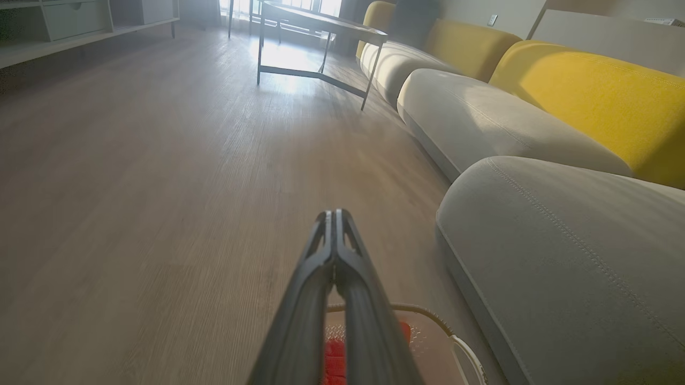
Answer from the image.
point column 597, row 216 camera depth: 46.0 cm
measured distance point column 569, row 146 to point column 597, row 216: 48.7 cm
sensor-to-point column 396, row 170 distance: 118.2 cm
nearer the camera, point column 495, row 221 or point column 147, row 340: point column 147, row 340
dist point column 174, row 36 to point column 147, row 340: 249.2 cm
